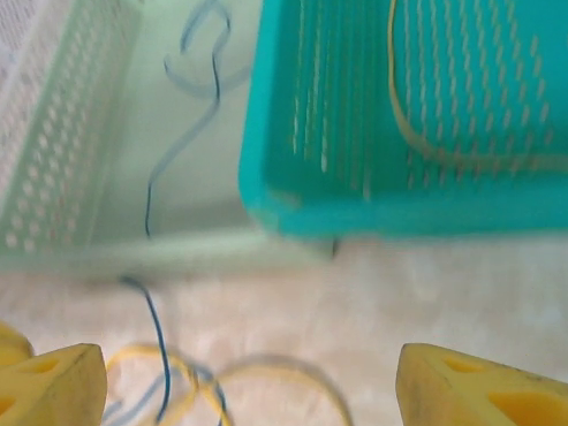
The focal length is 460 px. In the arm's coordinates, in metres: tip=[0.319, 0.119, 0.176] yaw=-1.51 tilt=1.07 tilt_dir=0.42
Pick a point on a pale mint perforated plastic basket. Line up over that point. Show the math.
Pale mint perforated plastic basket: pixel (125, 187)
Where the gripper would land: (435, 410)
Error right in the image ≈ -0.230 m
Error up in the image ≈ 0.190 m
Image right, in the arm's axes = (cos(yaw), sin(yaw)) = (cos(-1.51), sin(-1.51)) = (0.061, -0.998)
Image up, in the arm's axes = (-sin(yaw), cos(yaw)) = (0.998, 0.061)
Move = error right × image right + error up × image up = -0.230 × (0.061, -0.998) + 0.190 × (0.998, 0.061) = (0.176, 0.241) m
Goal = tip + move = (0.319, 0.119) + (0.176, 0.241) = (0.495, 0.360) m
Distance to move = √(0.176² + 0.241²) = 0.298 m
Already lined up (within 0.02 m)? 0.298 ≥ 0.02, so no
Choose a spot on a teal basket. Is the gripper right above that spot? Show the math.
Teal basket: pixel (506, 33)
Where the gripper would land: (435, 410)
Error right in the image ≈ 0.082 m
Error up in the image ≈ 0.202 m
Image right, in the arm's axes = (cos(yaw), sin(yaw)) = (cos(-1.51), sin(-1.51)) = (0.061, -0.998)
Image up, in the arm's axes = (-sin(yaw), cos(yaw)) = (0.998, 0.061)
Move = error right × image right + error up × image up = 0.082 × (0.061, -0.998) + 0.202 × (0.998, 0.061) = (0.207, -0.070) m
Goal = tip + move = (0.319, 0.119) + (0.207, -0.070) = (0.526, 0.049) m
Distance to move = √(0.207² + (-0.070)²) = 0.219 m
Lined up (within 0.02 m)? 0.219 ≥ 0.02, so no
